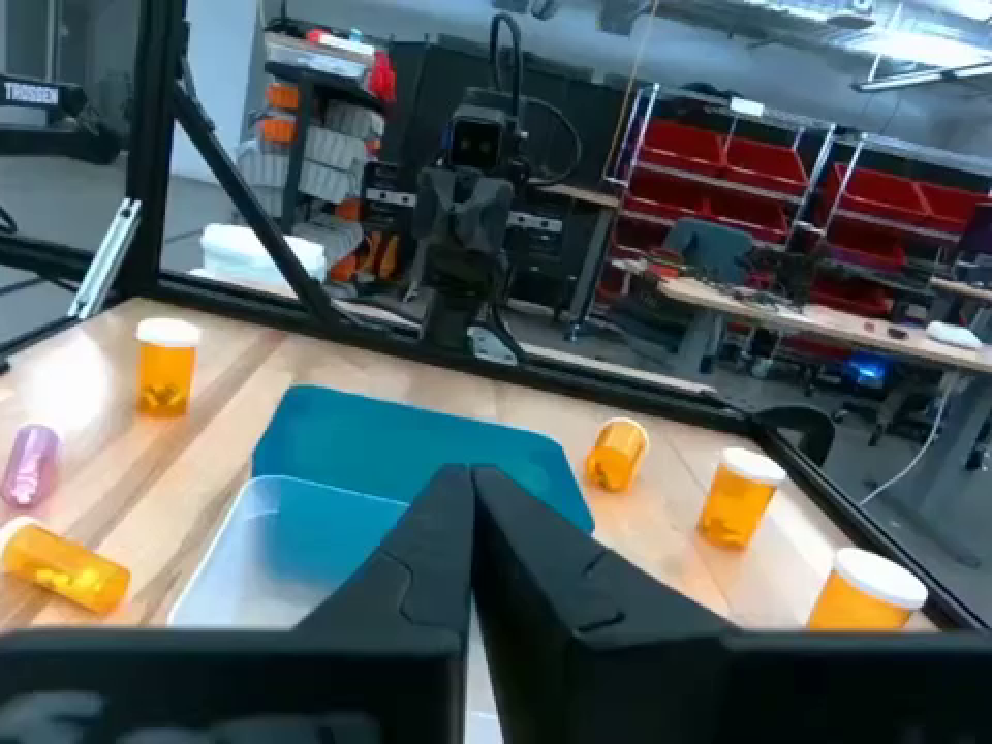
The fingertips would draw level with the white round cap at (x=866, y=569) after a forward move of 0.216 m.
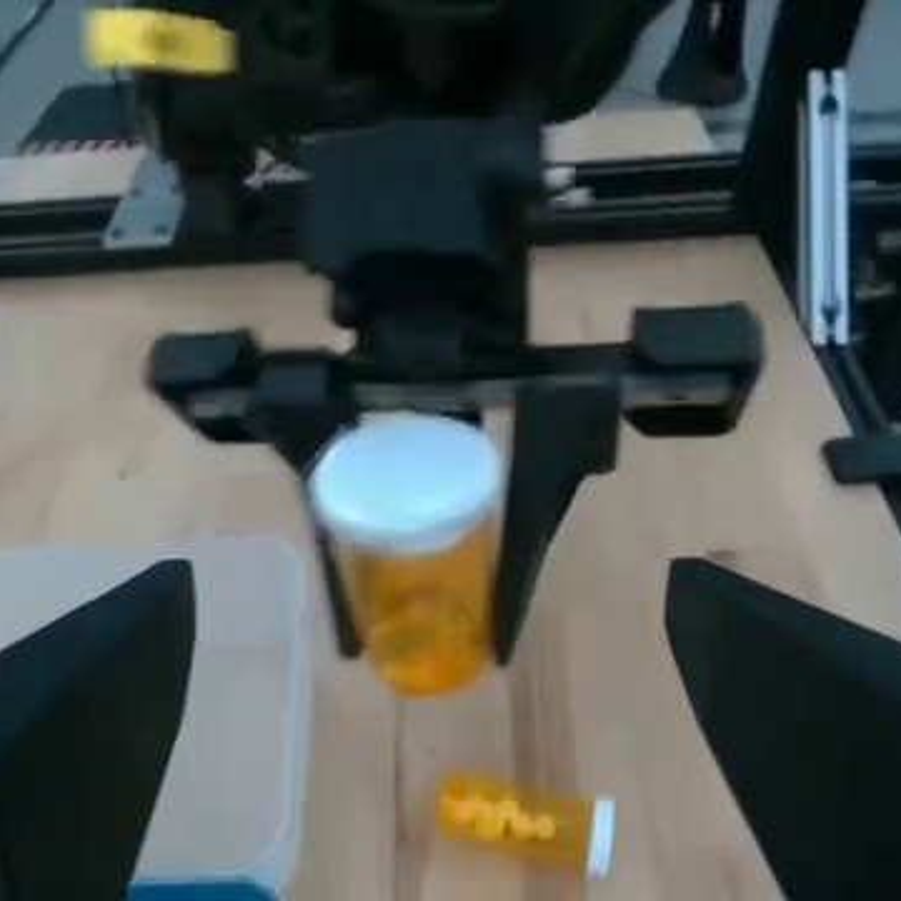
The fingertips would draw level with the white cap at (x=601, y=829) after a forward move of 0.121 m.
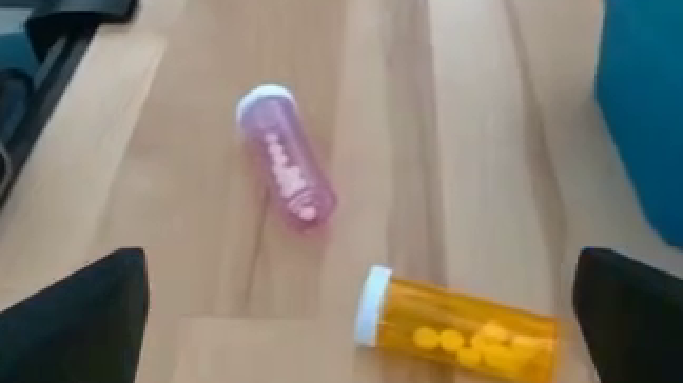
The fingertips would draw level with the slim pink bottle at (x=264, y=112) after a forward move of 0.182 m.
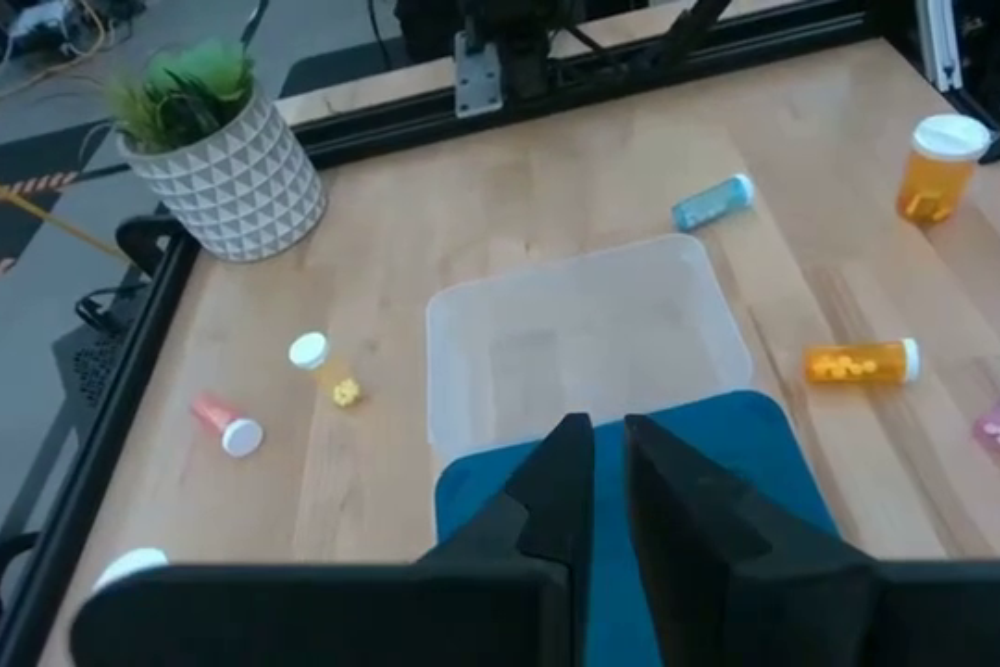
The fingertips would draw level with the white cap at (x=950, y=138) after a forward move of 0.327 m.
